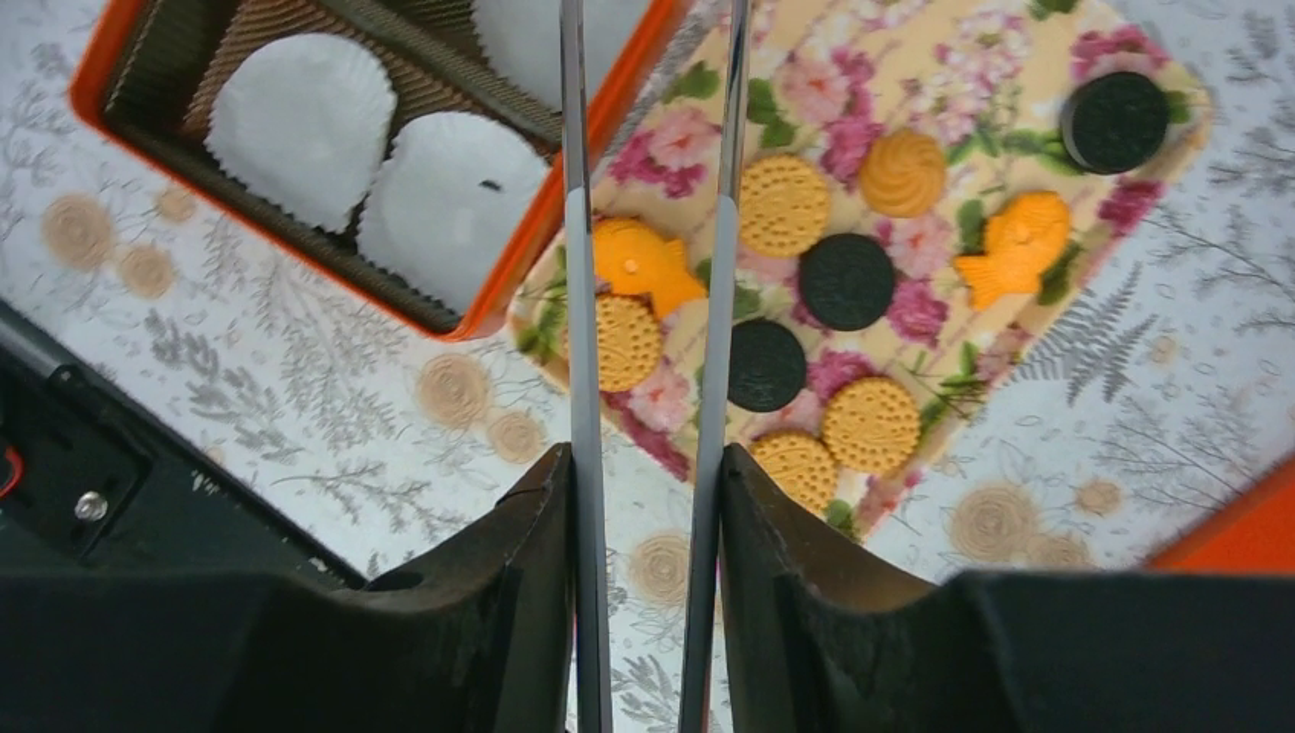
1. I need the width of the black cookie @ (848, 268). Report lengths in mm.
Approximately 46 mm.
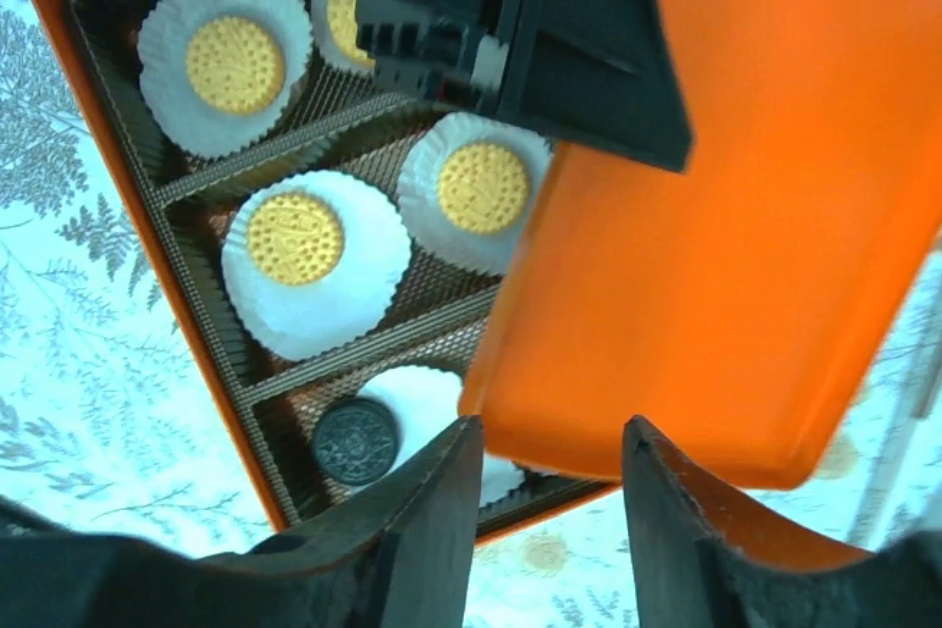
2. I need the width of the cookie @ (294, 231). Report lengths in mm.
Approximately 50 mm.
